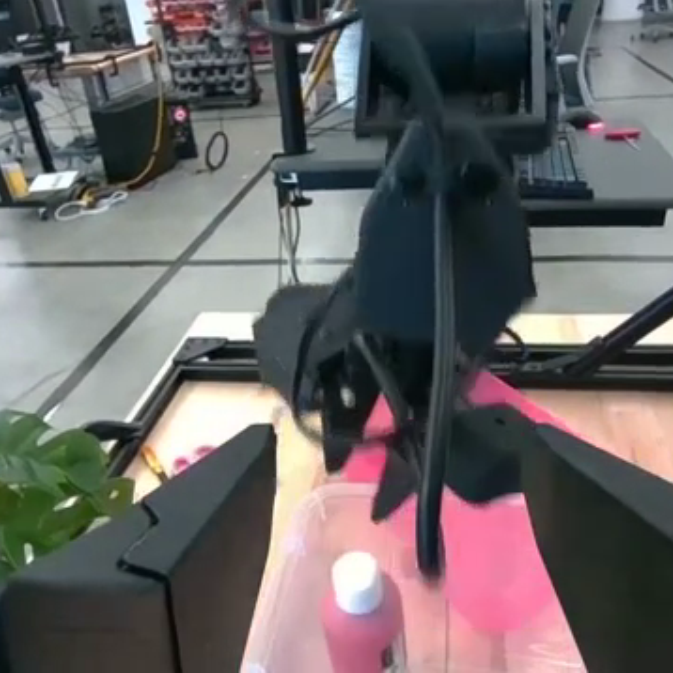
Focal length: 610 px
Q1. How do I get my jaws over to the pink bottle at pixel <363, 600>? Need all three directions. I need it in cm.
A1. left: 0.1; down: 19.5; forward: 17.1

